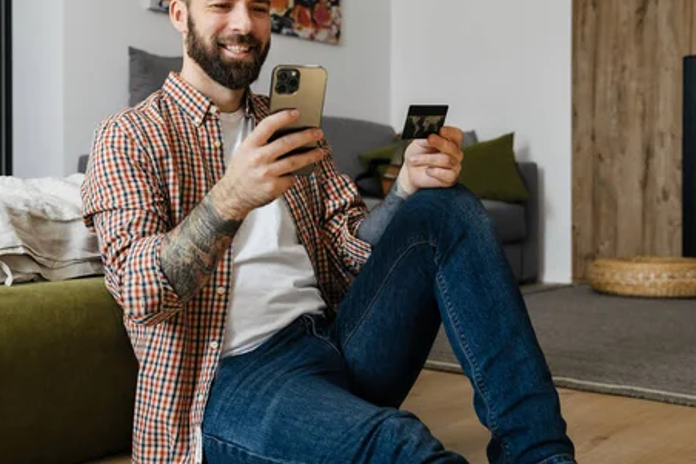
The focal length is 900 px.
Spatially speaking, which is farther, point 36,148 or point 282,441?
point 36,148

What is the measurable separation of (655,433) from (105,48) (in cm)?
266

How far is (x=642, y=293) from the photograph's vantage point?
3.85 meters

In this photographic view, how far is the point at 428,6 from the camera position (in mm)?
5027

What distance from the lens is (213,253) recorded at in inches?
46.5

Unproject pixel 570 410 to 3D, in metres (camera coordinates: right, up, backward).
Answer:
(0.49, -0.39, -2.01)

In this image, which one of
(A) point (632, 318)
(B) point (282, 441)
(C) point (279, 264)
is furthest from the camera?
(A) point (632, 318)

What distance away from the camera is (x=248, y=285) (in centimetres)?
139

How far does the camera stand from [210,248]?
46.3 inches

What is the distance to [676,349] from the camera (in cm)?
270

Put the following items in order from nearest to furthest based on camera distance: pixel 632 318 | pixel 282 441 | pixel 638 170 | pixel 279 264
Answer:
pixel 282 441, pixel 279 264, pixel 632 318, pixel 638 170

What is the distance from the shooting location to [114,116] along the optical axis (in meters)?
1.39

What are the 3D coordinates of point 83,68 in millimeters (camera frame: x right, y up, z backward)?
(-1052, 650, -3532)

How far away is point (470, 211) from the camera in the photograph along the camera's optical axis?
4.35ft

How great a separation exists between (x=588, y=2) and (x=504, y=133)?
0.77 m

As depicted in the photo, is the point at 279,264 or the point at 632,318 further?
the point at 632,318

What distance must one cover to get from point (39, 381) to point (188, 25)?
2.02 ft

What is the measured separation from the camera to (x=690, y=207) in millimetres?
4222

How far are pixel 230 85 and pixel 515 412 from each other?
656mm

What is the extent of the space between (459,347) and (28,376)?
67 centimetres

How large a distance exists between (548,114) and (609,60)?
1.29 feet

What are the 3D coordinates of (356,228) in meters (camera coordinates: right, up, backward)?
(0.01, 0.01, -1.59)

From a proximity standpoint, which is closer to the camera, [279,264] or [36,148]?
[279,264]
